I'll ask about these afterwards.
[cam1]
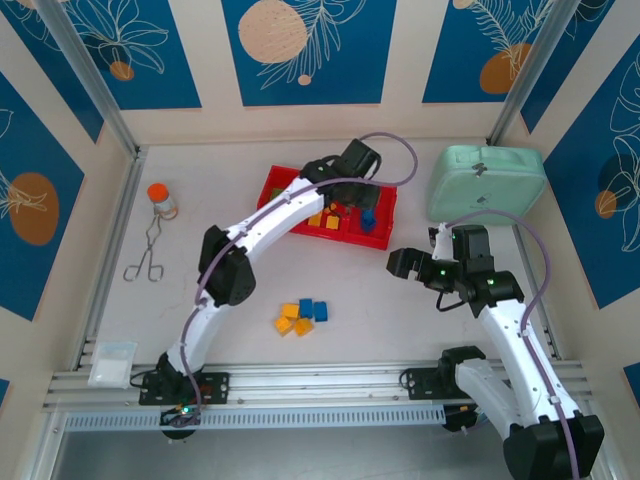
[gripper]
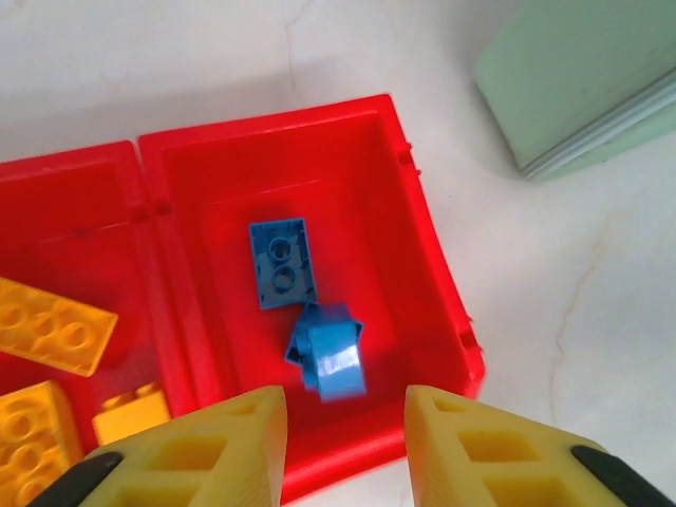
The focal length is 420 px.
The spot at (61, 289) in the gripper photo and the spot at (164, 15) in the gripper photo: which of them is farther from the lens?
The spot at (164, 15) in the gripper photo

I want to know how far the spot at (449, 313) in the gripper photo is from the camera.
18.6 cm

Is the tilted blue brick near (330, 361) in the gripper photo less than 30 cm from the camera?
Yes

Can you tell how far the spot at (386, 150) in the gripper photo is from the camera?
20.6 cm

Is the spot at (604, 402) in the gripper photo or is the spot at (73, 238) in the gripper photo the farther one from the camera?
The spot at (604, 402) in the gripper photo

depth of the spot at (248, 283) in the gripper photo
24.5 cm

